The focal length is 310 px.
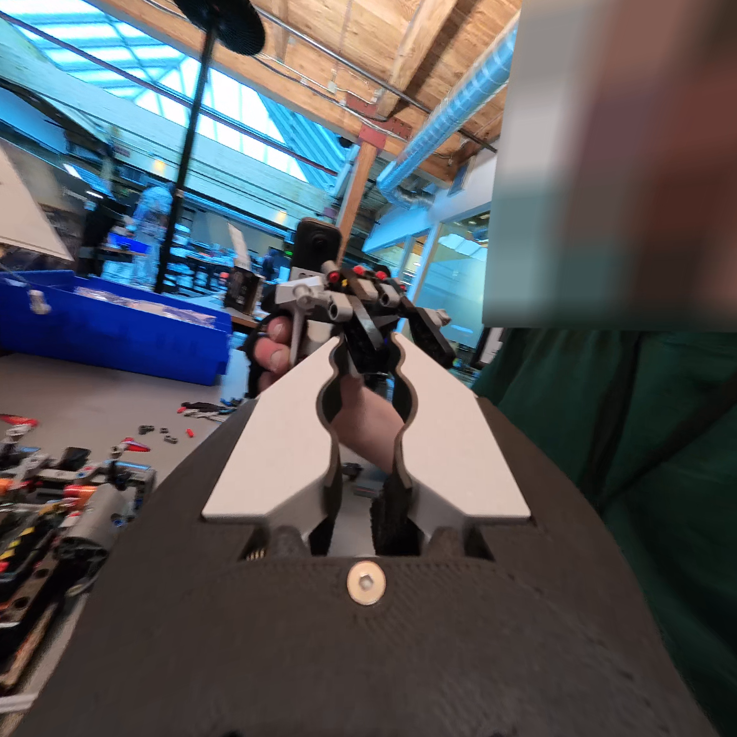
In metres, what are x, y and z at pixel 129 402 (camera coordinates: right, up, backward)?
(-0.311, -0.044, -0.403)

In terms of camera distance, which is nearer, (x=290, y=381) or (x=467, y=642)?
(x=467, y=642)

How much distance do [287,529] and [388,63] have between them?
465.9 cm

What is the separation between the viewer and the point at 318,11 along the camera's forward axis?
3010 mm

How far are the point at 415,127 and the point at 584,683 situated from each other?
16.700 ft

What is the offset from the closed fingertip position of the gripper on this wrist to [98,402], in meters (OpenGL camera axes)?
(-0.332, -0.057, -0.228)

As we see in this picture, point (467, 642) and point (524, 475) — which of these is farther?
point (524, 475)

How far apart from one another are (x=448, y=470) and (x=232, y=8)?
1944 millimetres

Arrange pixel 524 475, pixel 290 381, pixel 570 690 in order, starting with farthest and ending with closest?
pixel 290 381 → pixel 524 475 → pixel 570 690

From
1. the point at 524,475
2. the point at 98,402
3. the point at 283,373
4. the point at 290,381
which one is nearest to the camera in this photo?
the point at 524,475

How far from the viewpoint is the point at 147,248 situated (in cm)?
329.9

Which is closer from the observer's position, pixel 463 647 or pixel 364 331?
pixel 463 647

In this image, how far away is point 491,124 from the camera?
11.850 ft

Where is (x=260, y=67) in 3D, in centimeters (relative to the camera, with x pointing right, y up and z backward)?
(-122.2, 339.0, -348.5)

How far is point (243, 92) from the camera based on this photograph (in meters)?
4.695

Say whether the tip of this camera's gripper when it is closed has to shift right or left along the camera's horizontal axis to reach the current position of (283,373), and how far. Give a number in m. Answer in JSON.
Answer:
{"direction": "left", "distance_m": 0.060}

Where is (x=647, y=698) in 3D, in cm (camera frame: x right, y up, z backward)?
(3.5, -4.1, -3.9)

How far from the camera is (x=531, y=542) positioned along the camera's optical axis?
0.191 ft

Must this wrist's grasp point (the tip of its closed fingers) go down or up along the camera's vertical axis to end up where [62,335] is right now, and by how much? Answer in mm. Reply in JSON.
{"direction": "up", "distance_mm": 31}

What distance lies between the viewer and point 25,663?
142 millimetres

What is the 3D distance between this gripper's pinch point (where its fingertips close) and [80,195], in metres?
0.698

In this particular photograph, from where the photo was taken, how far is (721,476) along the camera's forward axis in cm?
21.9

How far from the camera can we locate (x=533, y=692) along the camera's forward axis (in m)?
0.039

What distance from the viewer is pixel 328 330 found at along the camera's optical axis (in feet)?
0.881

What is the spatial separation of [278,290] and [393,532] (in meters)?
0.199

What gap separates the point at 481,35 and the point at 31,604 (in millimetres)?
4111

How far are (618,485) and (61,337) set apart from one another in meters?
0.689
